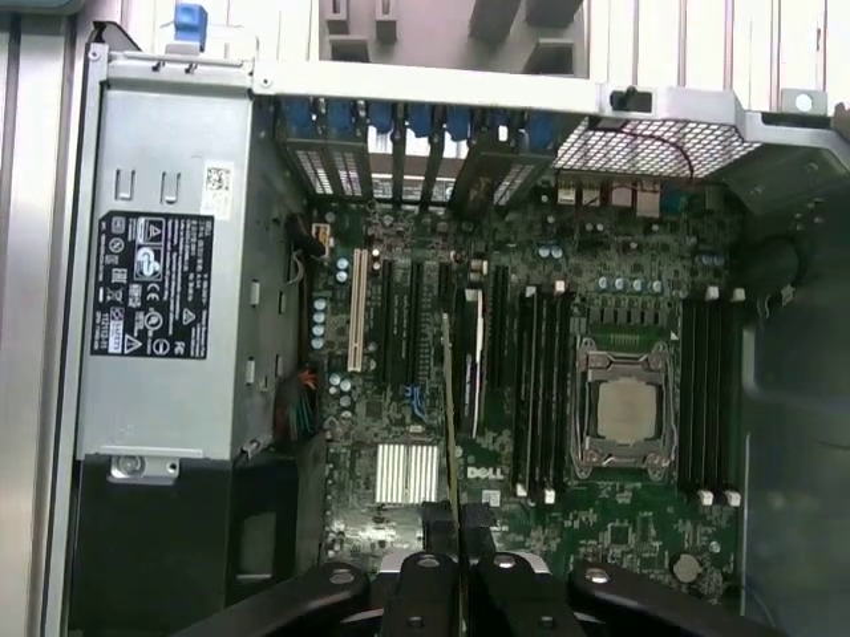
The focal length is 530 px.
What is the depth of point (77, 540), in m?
0.22
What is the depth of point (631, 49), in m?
0.42
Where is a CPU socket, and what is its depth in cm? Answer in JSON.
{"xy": [624, 406], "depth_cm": 38.1}
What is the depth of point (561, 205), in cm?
38.8
